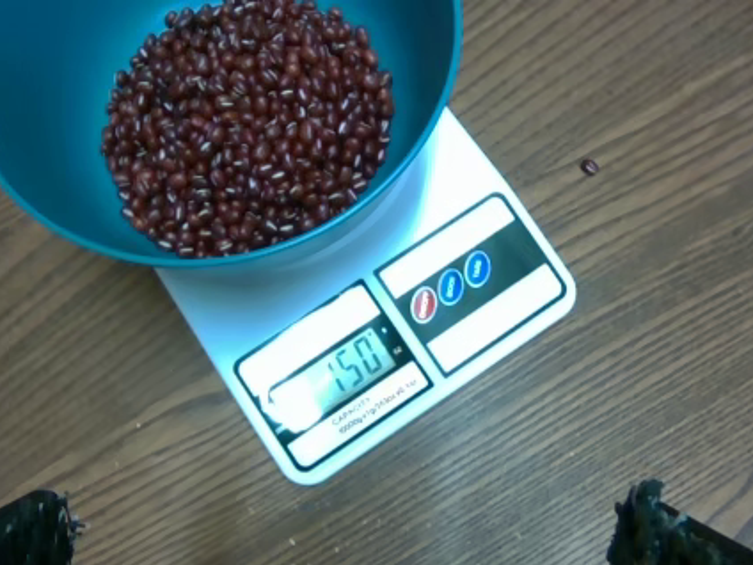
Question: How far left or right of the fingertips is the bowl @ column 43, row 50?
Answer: left 11.7cm

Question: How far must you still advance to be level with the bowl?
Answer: around 16.9cm

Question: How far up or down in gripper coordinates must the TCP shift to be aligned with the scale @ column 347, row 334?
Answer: down 4.3cm

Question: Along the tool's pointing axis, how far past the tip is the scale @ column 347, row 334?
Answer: around 15.1cm

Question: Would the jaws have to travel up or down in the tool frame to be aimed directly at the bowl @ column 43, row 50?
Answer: up

